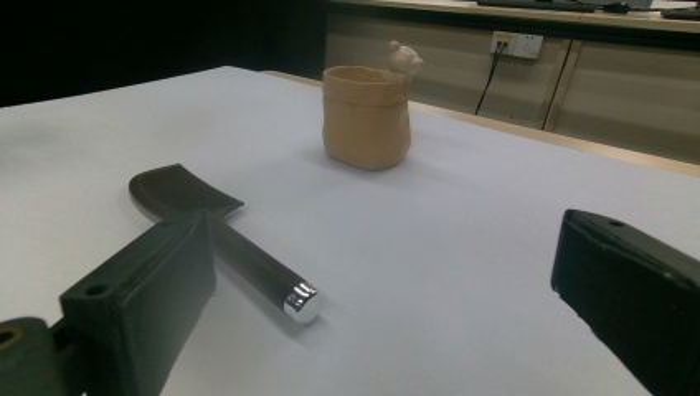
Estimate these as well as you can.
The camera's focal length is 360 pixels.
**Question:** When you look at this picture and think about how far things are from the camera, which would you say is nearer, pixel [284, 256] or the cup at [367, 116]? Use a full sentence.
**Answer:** Comparing pixel [284, 256] with the cup at [367, 116], the nearer to the camera is pixel [284, 256].

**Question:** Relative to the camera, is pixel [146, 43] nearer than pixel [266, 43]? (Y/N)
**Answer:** Y.

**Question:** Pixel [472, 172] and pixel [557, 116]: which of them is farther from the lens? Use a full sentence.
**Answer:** Of pixel [472, 172] and pixel [557, 116], the more distant from the viewpoint is pixel [557, 116].

